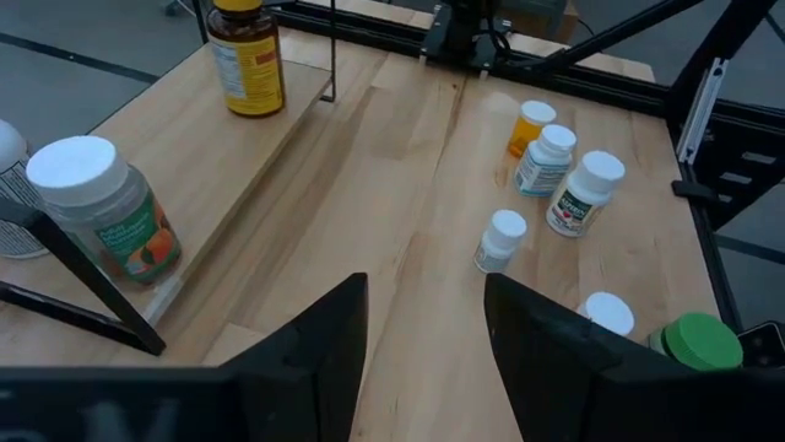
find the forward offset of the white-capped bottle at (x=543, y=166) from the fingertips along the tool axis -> 0.369 meters
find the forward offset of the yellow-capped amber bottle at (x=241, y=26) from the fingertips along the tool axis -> 0.347 meters
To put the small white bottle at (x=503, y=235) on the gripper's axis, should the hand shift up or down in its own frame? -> down
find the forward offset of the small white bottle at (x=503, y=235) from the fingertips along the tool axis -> 0.258 meters
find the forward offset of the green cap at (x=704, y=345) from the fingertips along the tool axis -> 0.147 meters
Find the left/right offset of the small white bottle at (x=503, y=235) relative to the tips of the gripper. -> 0.093 meters right
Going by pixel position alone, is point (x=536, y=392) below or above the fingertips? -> below
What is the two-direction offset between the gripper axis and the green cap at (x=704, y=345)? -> 0.218 meters right; 0.128 meters down
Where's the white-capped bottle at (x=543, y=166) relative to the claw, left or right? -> right
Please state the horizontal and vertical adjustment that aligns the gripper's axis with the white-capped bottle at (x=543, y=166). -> 0.165 meters right; 0.040 meters down
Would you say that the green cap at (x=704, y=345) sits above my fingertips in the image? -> no
